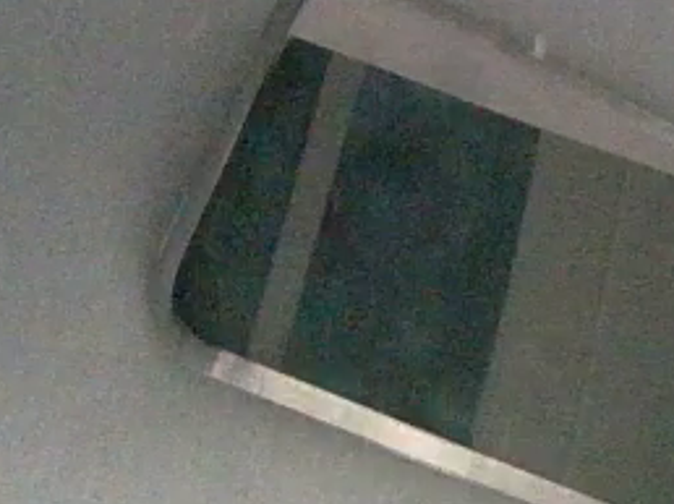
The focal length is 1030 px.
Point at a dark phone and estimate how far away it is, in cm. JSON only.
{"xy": [560, 353], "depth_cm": 19.1}
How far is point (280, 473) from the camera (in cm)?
17.4
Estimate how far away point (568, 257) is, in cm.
19.3
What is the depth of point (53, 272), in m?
0.17
